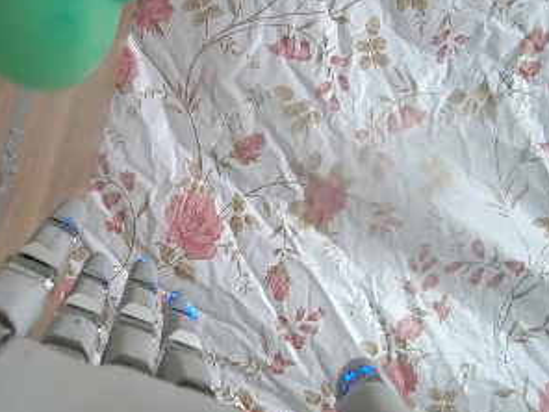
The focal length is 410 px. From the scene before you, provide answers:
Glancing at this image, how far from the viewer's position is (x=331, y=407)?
54.3 centimetres

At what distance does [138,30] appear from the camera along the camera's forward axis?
1.793 ft

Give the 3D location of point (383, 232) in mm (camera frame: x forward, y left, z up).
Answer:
(598, -136, -37)

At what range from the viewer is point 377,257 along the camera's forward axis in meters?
0.598

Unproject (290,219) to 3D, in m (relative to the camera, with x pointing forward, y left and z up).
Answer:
(0.573, -0.016, -0.019)

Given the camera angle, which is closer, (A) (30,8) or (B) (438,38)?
(A) (30,8)

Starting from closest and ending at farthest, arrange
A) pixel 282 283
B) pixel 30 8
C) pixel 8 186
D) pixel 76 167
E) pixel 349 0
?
pixel 30 8 → pixel 8 186 → pixel 76 167 → pixel 282 283 → pixel 349 0

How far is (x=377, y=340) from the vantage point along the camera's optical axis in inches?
22.49

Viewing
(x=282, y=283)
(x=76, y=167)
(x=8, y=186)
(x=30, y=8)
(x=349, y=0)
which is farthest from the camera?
(x=349, y=0)

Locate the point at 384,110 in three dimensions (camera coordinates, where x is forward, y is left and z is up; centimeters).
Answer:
(61.3, -13.5, 11.1)

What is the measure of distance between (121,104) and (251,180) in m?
0.191

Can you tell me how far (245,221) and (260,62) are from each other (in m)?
0.189

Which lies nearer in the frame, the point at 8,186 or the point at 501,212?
the point at 8,186

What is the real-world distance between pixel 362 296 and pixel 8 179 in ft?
1.506

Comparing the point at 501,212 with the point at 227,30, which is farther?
the point at 501,212

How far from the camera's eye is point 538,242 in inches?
25.80

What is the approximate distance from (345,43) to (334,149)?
0.417 ft

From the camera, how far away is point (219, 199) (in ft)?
1.804

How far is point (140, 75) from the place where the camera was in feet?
1.765

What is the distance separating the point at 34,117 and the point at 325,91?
0.397 meters

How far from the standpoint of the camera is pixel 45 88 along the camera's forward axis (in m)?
0.136

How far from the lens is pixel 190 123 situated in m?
0.551

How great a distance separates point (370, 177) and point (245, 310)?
228mm
